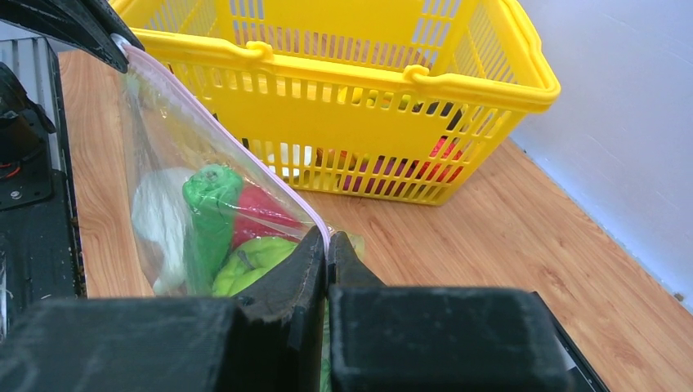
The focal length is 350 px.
Prompt: Work out how far the spot at pixel column 362, row 266 is from the camera's viewpoint. Measure in inches. No need to be exact. Use a full sentence.
Response: The distance between the lens and the spot at pixel column 362, row 266 is 4 inches.

Prompt: Work out how far the spot at pixel column 490, row 39 is from the camera's viewpoint. Measure in inches. No need to be exact. Use a full sentence.
Response: The distance between the lens and the spot at pixel column 490, row 39 is 19 inches.

Prompt: Work out how far the spot at pixel column 93, row 203 is from the camera's viewpoint. Measure in inches. No need to be exact. Use a full sentence.
Response: The distance between the lens and the spot at pixel column 93, row 203 is 18 inches.

Prompt: Work out how far the spot at pixel column 438, row 177 is from the camera's viewpoint. Measure in inches. No need to be exact. Use a full sentence.
Response: The distance between the lens and the spot at pixel column 438, row 177 is 18 inches.

